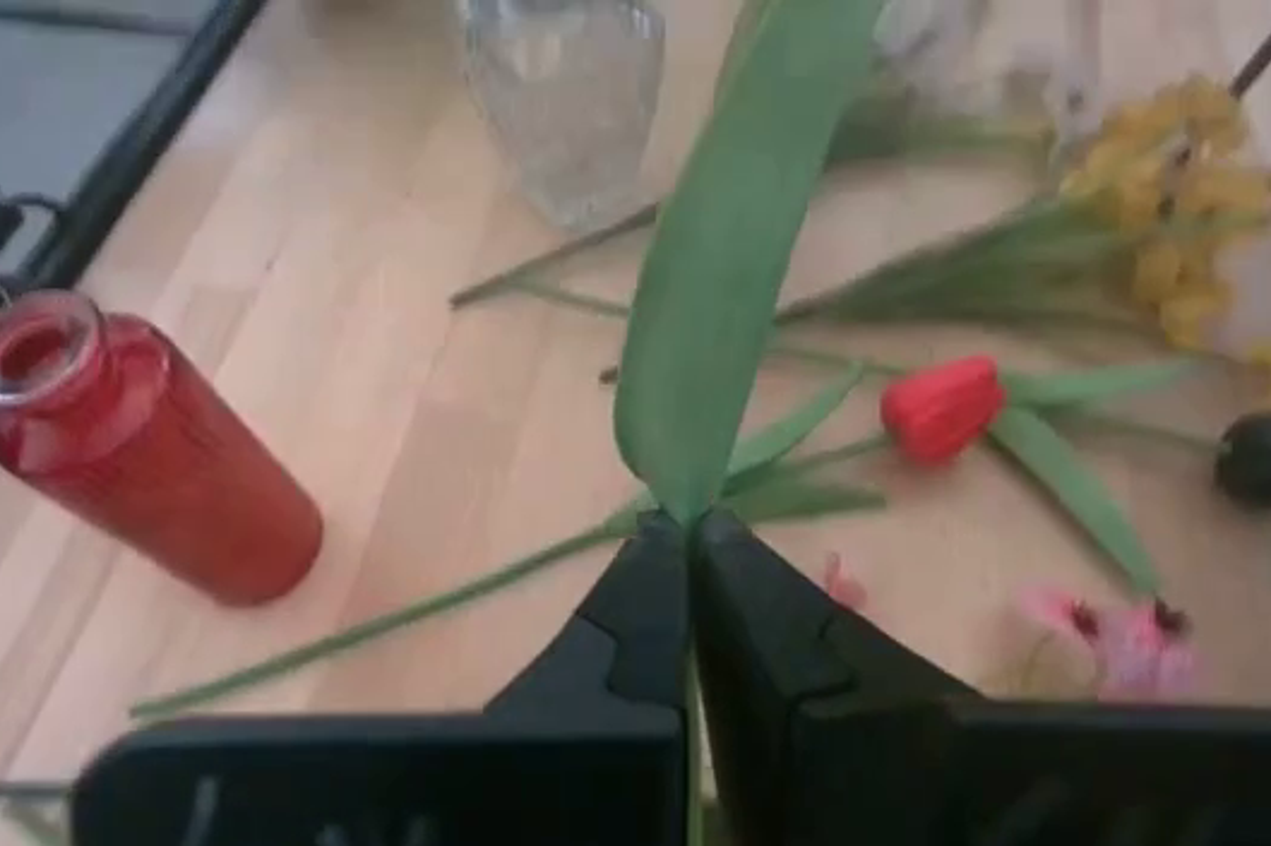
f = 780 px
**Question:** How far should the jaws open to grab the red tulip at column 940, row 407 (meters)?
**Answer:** 0.043 meters

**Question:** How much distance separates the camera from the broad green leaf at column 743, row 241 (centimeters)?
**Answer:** 10.7 centimeters

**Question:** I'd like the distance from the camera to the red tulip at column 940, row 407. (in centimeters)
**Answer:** 27.5 centimeters

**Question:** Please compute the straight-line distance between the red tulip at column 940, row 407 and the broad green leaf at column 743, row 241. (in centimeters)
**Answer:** 19.7 centimeters

